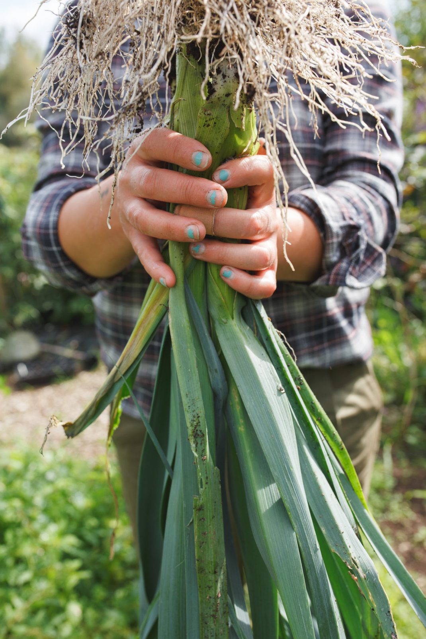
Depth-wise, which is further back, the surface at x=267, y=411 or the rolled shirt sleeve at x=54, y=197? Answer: rolled shirt sleeve at x=54, y=197
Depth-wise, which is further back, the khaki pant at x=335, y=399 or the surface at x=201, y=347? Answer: khaki pant at x=335, y=399
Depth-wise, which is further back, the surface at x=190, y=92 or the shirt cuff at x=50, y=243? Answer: shirt cuff at x=50, y=243
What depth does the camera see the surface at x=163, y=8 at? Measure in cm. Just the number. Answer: 34.8
